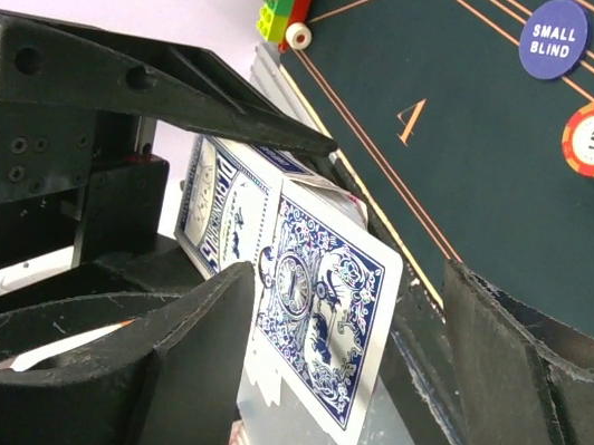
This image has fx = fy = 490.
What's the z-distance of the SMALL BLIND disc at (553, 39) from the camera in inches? 10.9
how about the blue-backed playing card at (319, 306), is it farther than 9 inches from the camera no
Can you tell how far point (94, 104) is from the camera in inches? 6.3
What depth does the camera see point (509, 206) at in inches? 12.5
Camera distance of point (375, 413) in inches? 18.4
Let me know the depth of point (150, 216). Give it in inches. 9.4
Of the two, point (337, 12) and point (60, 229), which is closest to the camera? point (60, 229)
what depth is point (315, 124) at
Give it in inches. 21.9
